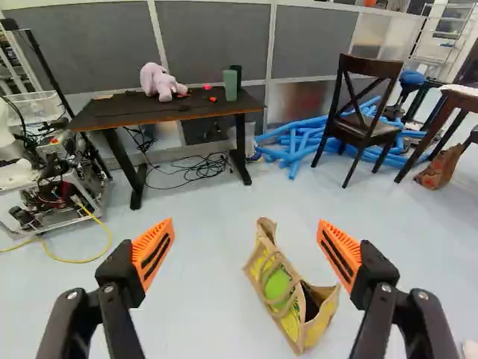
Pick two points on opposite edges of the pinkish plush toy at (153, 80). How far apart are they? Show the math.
Actual size ~ 25.9 cm
Edges: (141, 69), (172, 96)
Apparent size = sqrt((172 - 141)**2 + (96 - 69)**2) = 41 px
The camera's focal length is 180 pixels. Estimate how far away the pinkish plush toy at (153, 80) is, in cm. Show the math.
Distance = focal length * actual size / apparent size = 180 * 25.9 / 41 = 113.7 cm
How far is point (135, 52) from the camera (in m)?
1.20
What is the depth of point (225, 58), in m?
1.38
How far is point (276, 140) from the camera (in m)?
2.03
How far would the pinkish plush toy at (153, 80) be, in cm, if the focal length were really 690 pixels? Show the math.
Distance = focal length * actual size / apparent size = 690 * 25.9 / 41 = 435.9 cm
